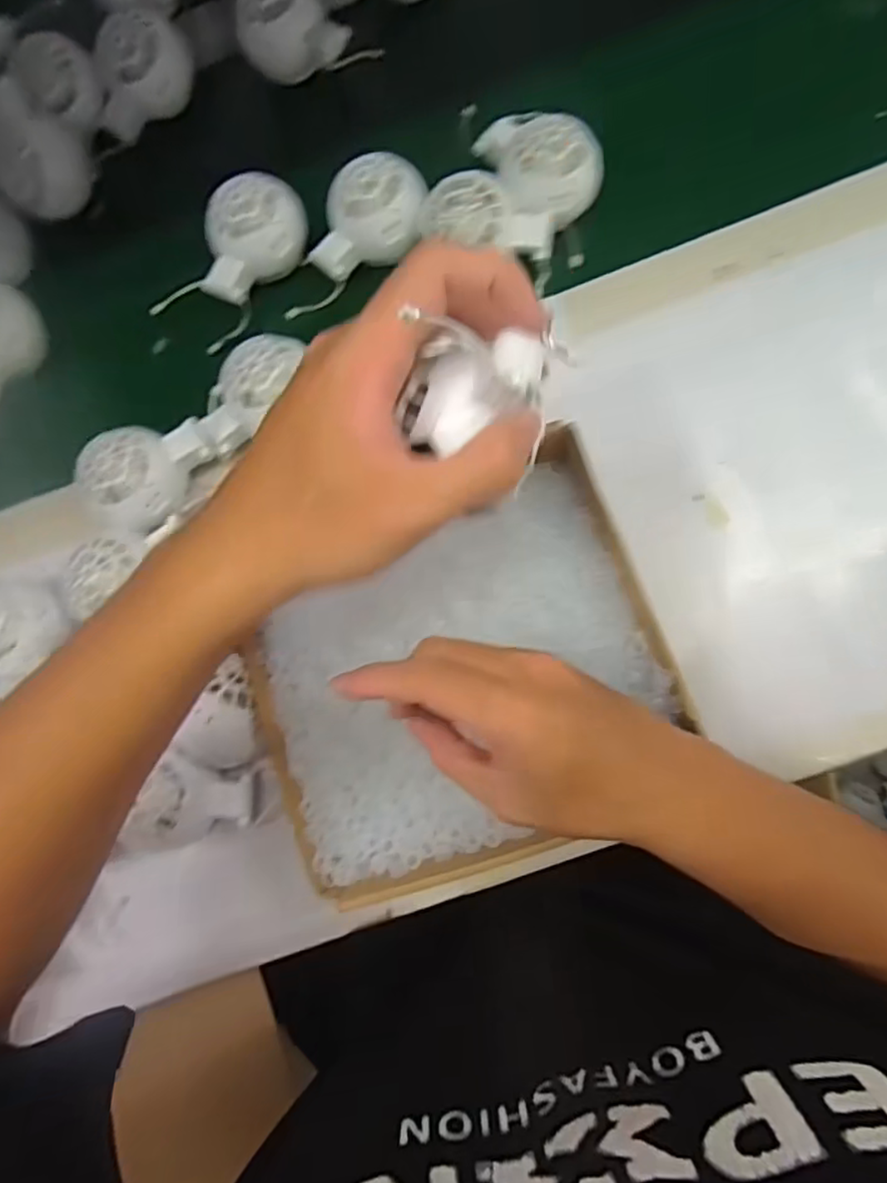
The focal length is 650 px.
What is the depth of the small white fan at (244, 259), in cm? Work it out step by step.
Endpoints: (305, 210), (208, 354)
Actual size ≈ 11.9 cm
Size in pixels = sqrt((305 - 208)^2 + (354 - 210)^2) = 174 px
Distance = focal length * actual size / size in pixels = 650 * 11.9 / 174 = 44.5 cm
